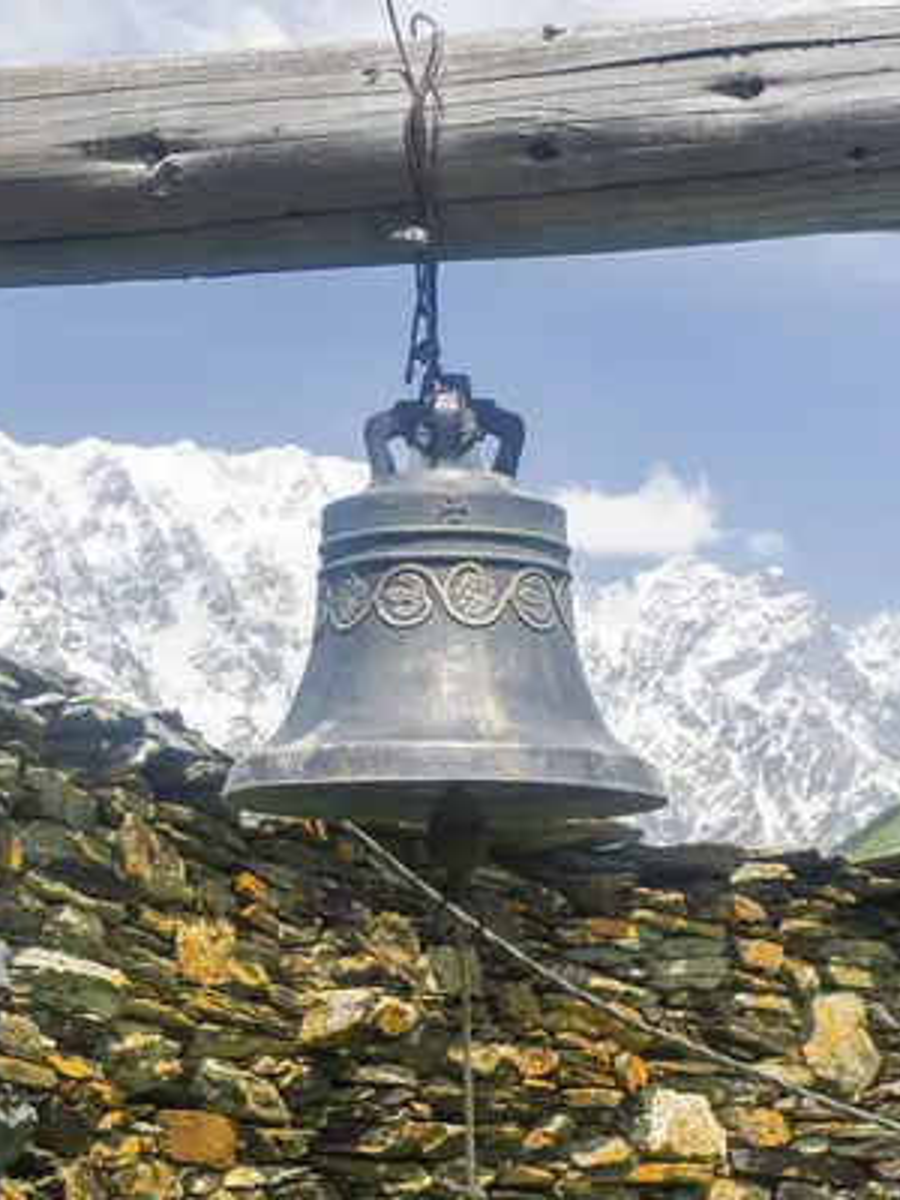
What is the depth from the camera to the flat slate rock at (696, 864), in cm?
808.6
